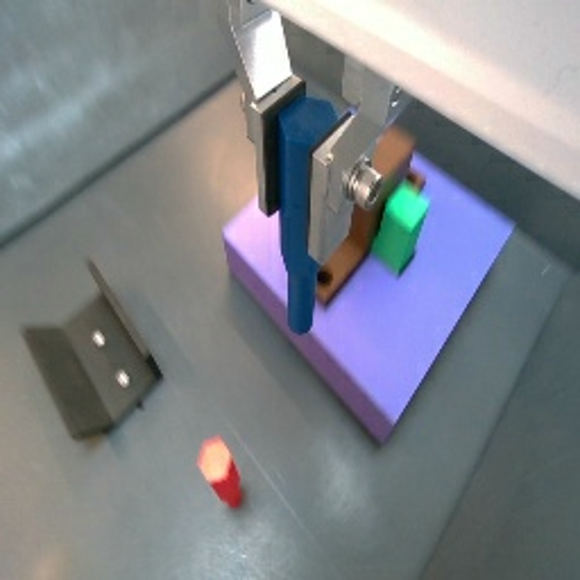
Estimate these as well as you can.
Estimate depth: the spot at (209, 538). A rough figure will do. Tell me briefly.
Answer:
Close to 314 mm.
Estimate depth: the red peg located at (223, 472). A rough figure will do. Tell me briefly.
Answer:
242 mm from the camera.
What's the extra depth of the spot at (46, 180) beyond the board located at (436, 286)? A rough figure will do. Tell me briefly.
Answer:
Estimated 118 mm.
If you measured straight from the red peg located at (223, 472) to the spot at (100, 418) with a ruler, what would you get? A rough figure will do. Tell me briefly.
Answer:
approx 173 mm
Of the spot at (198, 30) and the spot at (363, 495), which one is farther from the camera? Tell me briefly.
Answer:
It would be the spot at (198, 30).
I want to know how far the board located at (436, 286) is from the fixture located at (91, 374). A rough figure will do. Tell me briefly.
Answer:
I get 367 mm.
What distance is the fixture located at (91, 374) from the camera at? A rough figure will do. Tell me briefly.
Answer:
Close to 374 mm.
